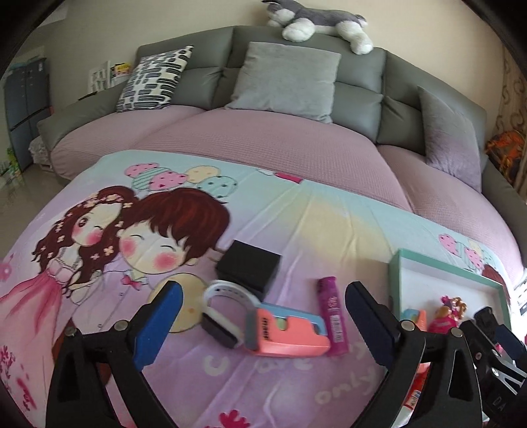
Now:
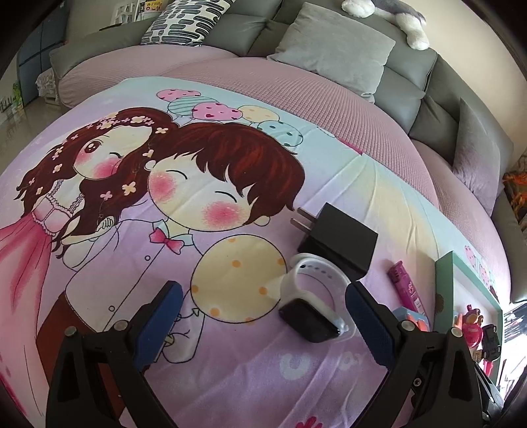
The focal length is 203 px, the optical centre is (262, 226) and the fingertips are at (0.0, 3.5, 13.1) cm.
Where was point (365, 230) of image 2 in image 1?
[267, 255]
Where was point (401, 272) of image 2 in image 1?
[326, 283]
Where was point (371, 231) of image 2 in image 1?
[274, 254]
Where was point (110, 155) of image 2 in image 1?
[95, 228]
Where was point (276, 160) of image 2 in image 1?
[207, 213]
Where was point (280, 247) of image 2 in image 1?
[205, 278]
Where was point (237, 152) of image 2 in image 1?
[178, 213]
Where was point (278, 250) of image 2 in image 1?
[203, 280]
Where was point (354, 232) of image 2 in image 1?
[254, 258]
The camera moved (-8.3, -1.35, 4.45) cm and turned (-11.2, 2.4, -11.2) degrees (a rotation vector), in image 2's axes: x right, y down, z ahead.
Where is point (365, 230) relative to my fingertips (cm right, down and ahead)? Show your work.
Same point in image 1: (267, 255)
Lens distortion: too large to triangulate
Depth ~ 14.0 cm
Right of the camera ~ 7.9 cm
Down from the camera ~ 0.3 cm
Offset = (right, down, depth) - fingertips = (7.9, 0.3, 14.0) - (0.0, 3.5, 13.1) = (7.9, -3.2, 0.9) cm
Is that point where the fingertips would close? no
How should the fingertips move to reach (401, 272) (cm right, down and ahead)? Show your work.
Same point in image 1: (326, 283)
Lens distortion: too large to triangulate
Depth ~ 15.3 cm
Right of the camera ~ 12.9 cm
Down from the camera ~ 4.2 cm
Offset = (right, down, depth) - fingertips = (12.9, 4.2, 15.3) - (0.0, 3.5, 13.1) = (12.9, 0.7, 2.2) cm
Is that point where the fingertips would close? no
